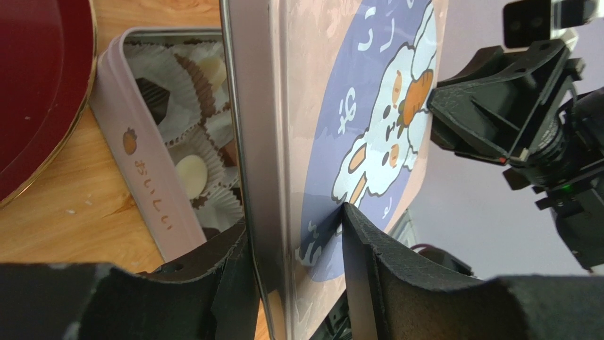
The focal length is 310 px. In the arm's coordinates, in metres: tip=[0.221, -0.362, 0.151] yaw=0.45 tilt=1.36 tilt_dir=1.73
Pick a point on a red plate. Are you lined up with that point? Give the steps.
Red plate: at (47, 26)
Where the gripper would land if it went straight down: (189, 228)
Error right in the image ~ -0.095 m
Error up in the image ~ 0.116 m
Image right, in the arm's axes = (cos(yaw), sin(yaw)) = (cos(0.45), sin(0.45)) = (0.900, 0.435)
Image up, in the arm's axes = (-sin(yaw), cos(yaw)) = (-0.435, 0.900)
Move = error right * image right + error up * image up = -0.095 * (0.900, 0.435) + 0.116 * (-0.435, 0.900) = (-0.136, 0.063) m
Goal = tip + move = (0.221, -0.362) + (-0.136, 0.063) = (0.085, -0.299) m
Length of the move = sqrt((-0.136)**2 + 0.063**2) = 0.150 m
Lined up (within 0.02 m)? 0.150 >= 0.02, so no
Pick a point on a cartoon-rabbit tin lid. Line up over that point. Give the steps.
Cartoon-rabbit tin lid: at (332, 76)
Where the gripper would land if it went straight down: (189, 228)
Error right in the image ~ -0.040 m, after correcting for the viewing angle (in raw pixels, the point is right of the landing spot)
Error up in the image ~ 0.036 m
Image right, in the arm's axes = (cos(yaw), sin(yaw)) = (cos(0.45), sin(0.45)) = (0.900, 0.435)
Image up, in the arm's axes = (-sin(yaw), cos(yaw)) = (-0.435, 0.900)
Move = error right * image right + error up * image up = -0.040 * (0.900, 0.435) + 0.036 * (-0.435, 0.900) = (-0.052, 0.015) m
Goal = tip + move = (0.221, -0.362) + (-0.052, 0.015) = (0.169, -0.347) m
Length of the move = sqrt((-0.052)**2 + 0.015**2) = 0.054 m
Lined up to begin with (within 0.02 m)? 0.054 >= 0.02, so no
